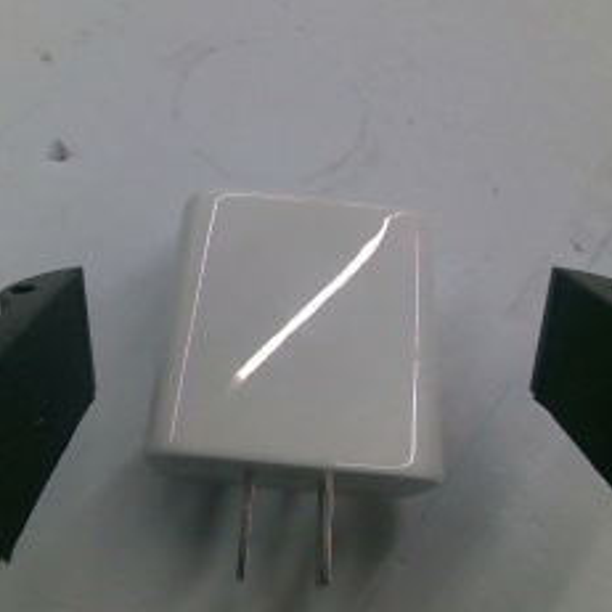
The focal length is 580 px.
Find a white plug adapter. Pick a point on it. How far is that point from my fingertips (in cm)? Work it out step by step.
Where the fingertips would meet: at (311, 332), depth ≈ 11.4 cm
White plug adapter: at (295, 340), depth ≈ 9.4 cm
Forward = object depth - fingertip depth = 9.4 - 11.4 = -2.0 cm
Right of the fingertips ≈ -0.4 cm
Down from the fingertips ≈ 0.0 cm
Total distance = sqrt(forward^2 + right^2 + down^2) = sqrt((-2.0)^2 + (-0.4)^2 + 0.0^2) = 2.0 cm
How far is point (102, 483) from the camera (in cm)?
10.6
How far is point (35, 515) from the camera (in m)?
0.103
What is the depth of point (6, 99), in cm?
14.5
